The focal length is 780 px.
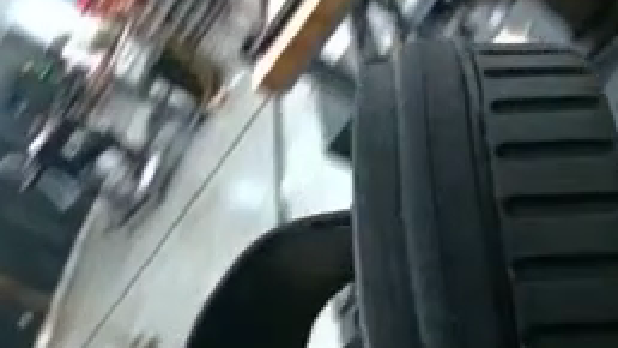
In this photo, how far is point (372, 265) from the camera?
0.072m

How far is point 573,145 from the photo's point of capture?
7.4cm

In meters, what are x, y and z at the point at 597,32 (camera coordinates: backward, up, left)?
(-0.633, 0.121, -0.247)

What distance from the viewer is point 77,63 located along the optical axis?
559.6 centimetres

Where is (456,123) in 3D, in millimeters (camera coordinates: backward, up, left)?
(-77, 5, -15)

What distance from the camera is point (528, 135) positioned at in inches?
2.95

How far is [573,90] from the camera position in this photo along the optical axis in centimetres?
7.9

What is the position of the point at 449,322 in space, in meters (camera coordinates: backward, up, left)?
(-0.065, -0.013, -0.012)

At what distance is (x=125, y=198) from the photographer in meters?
6.018

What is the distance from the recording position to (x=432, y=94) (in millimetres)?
81

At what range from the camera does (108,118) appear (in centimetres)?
577.7

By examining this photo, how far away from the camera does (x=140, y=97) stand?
5.792 meters

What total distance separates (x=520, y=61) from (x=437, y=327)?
3.4cm
